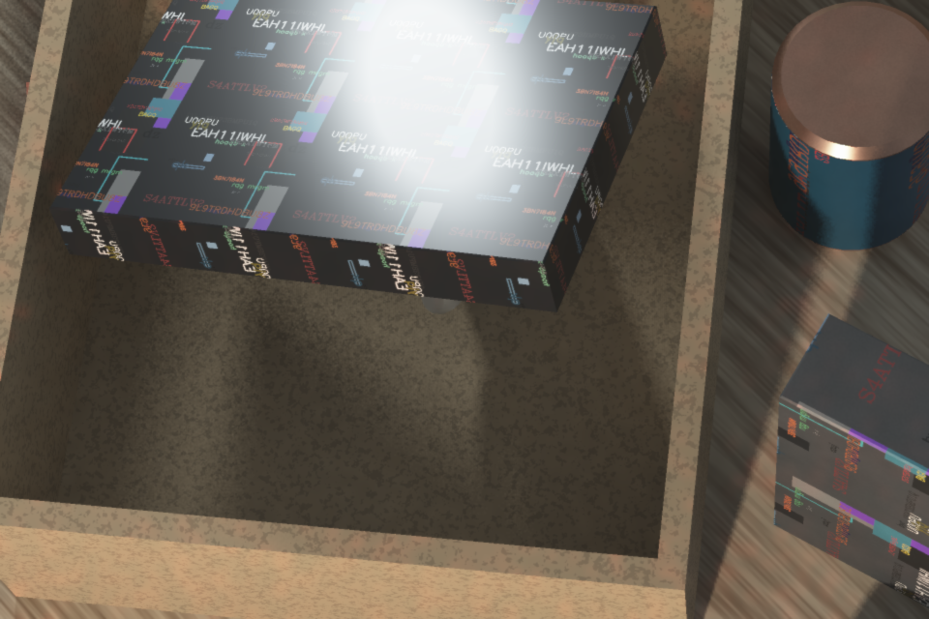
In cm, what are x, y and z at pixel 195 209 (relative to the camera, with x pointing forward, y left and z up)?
(114.7, 11.0, 4.1)

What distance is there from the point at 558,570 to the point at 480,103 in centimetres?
19.6

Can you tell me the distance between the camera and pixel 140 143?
1182mm

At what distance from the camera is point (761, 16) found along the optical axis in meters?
1.317

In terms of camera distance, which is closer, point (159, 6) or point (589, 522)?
point (589, 522)

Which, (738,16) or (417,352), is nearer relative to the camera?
(738,16)

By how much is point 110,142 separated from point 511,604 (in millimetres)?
258

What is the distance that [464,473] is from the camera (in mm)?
1248

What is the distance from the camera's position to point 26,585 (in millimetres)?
1228

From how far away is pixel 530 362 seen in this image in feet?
4.146

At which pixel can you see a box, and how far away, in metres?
(369, 143), 1.152 metres

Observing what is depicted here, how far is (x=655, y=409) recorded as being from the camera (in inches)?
49.23

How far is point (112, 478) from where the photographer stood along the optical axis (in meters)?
1.262

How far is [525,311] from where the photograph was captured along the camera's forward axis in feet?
4.175

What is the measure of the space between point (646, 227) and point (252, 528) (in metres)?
0.262

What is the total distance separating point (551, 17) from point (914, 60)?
0.154 metres

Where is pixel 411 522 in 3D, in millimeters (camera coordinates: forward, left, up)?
(1242, 23, -94)
